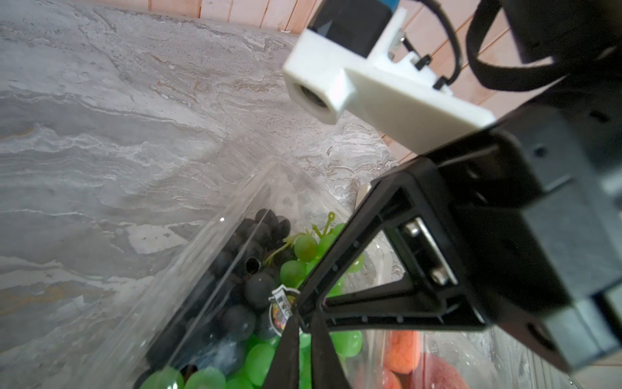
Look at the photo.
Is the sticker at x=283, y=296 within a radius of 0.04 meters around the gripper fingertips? yes
